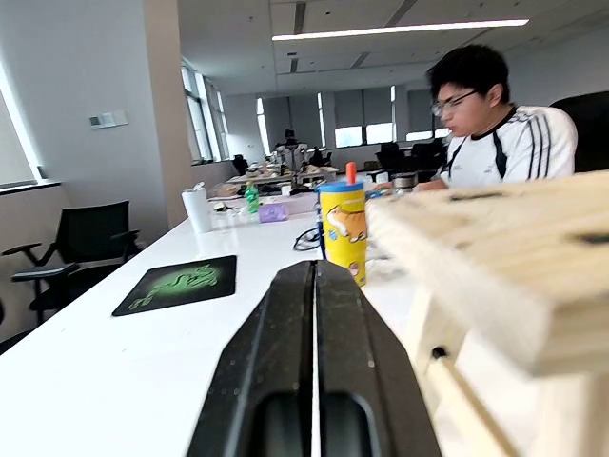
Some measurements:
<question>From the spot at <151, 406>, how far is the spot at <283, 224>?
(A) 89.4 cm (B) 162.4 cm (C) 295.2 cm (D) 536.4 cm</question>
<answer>A</answer>
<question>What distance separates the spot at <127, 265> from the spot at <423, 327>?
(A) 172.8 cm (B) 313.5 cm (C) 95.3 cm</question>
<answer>C</answer>
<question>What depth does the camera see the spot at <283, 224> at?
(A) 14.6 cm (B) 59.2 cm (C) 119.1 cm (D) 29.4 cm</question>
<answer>C</answer>
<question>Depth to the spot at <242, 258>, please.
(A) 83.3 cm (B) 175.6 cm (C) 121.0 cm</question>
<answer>A</answer>
